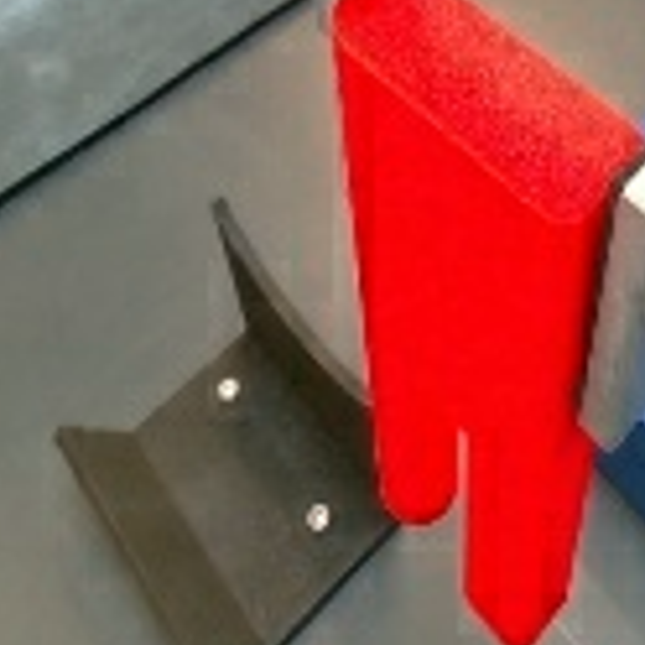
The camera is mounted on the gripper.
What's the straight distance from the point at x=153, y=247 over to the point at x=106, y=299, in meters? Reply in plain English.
In the real scene, the point at x=153, y=247 and the point at x=106, y=299 are separated by 0.035 m, point to point.
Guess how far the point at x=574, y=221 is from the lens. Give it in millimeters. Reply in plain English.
Relative to the camera, the point at x=574, y=221 sits at a depth of 106 mm.
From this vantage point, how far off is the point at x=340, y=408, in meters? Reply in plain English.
From the viewpoint of this photo, the point at x=340, y=408 is 0.357 m away.
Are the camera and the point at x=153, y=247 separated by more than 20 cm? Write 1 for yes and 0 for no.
1
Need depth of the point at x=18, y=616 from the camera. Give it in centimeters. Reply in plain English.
The point at x=18, y=616 is at a depth of 38.6 cm.
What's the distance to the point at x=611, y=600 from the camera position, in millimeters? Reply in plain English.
In this image, the depth of the point at x=611, y=600 is roughly 338 mm.
